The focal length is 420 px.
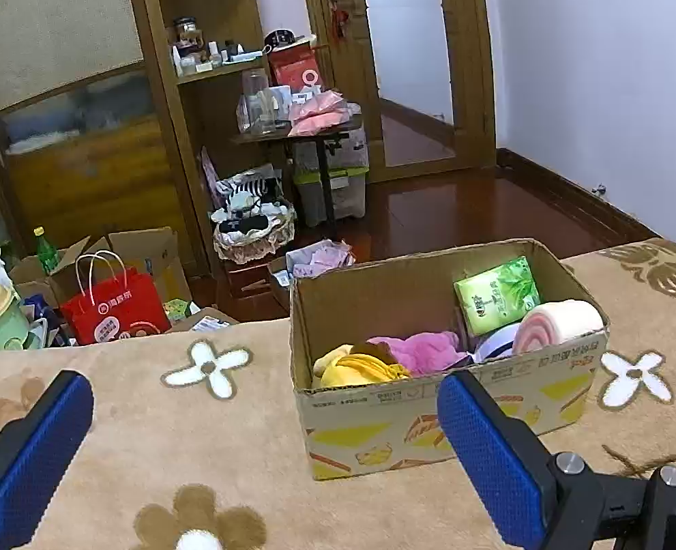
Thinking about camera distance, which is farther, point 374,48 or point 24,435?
point 374,48

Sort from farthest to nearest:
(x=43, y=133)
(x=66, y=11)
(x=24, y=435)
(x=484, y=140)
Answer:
(x=484, y=140) → (x=43, y=133) → (x=66, y=11) → (x=24, y=435)

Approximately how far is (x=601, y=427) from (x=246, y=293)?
1.120 m

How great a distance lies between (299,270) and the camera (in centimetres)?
123.4

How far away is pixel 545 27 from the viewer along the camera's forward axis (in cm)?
145.4

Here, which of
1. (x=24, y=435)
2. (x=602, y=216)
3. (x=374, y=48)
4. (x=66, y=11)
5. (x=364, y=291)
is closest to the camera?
(x=24, y=435)

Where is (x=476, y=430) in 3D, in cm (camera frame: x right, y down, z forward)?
(3.4, 3.7, 9.3)

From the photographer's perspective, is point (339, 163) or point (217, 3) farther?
point (339, 163)

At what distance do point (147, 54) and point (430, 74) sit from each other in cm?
138.1

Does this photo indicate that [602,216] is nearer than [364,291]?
No

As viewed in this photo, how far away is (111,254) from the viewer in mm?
829

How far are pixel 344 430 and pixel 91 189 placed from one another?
135.8 cm

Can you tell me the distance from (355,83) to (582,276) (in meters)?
1.587

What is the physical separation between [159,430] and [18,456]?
0.341m

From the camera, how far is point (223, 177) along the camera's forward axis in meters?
1.489

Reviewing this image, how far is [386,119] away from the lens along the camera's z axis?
197.1cm

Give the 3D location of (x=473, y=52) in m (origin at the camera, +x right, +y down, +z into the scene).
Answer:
(0.725, -1.087, 1.829)

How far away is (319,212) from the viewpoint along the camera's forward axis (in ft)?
5.384

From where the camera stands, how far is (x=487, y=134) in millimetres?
2064

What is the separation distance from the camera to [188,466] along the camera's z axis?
326 mm

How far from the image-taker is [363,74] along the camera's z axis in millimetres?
1780

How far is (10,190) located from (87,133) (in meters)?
0.374

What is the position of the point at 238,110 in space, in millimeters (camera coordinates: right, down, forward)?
(-311, -535, 1265)
